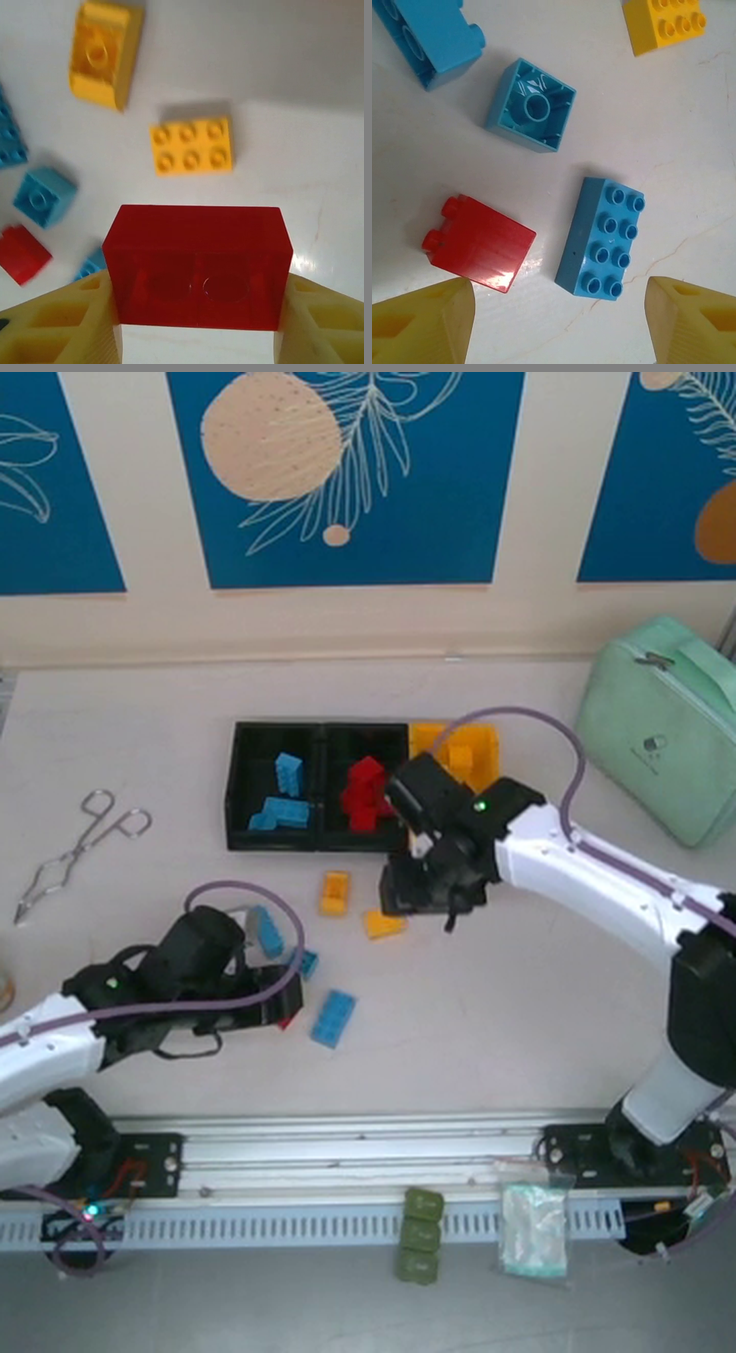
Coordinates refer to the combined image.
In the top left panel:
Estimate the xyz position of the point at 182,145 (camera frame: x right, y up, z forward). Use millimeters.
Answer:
(0, 22, 175)

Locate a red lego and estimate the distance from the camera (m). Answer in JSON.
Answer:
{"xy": [197, 261], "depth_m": 0.078}

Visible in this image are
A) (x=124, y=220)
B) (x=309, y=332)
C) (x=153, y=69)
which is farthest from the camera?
(x=153, y=69)

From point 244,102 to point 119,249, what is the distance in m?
0.131

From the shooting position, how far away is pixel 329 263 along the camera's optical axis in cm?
18.8

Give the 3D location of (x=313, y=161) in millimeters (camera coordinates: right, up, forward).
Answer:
(79, 13, 175)

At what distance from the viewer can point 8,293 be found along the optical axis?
0.909 feet

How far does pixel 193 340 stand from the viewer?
0.765 feet

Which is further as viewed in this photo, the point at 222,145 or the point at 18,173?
the point at 18,173

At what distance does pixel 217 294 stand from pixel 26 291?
9.76 inches

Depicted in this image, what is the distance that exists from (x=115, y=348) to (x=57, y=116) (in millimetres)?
177

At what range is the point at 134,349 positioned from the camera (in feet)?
0.828

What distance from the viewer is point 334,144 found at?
17.0cm

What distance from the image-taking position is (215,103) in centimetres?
18.3

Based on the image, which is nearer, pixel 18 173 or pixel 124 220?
pixel 124 220

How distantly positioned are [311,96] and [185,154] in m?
0.080

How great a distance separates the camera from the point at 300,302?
71 mm

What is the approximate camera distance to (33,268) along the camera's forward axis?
0.785ft
